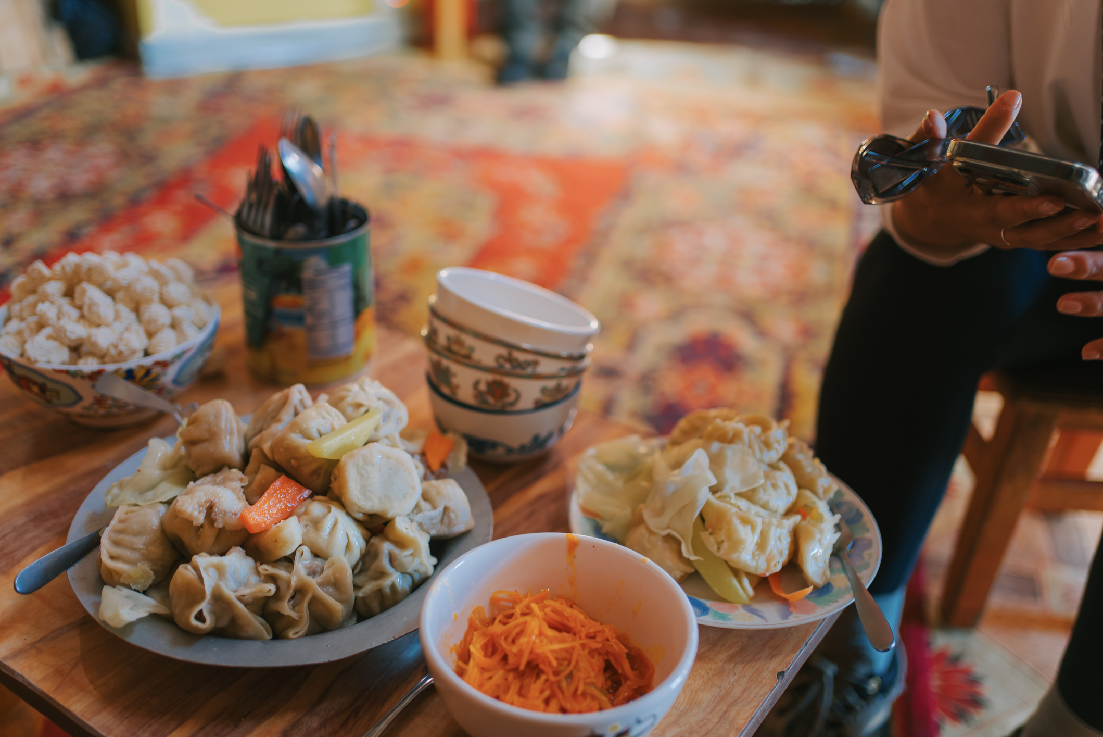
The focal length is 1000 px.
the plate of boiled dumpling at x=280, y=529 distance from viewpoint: 625 millimeters
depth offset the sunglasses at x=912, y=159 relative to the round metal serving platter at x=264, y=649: 92 millimeters
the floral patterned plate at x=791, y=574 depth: 705 millimeters
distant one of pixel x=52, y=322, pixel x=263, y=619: pixel x=52, y=322
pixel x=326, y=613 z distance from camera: 624 millimeters
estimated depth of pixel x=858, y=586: 680 millimeters
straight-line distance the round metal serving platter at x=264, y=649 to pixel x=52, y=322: 330 millimeters
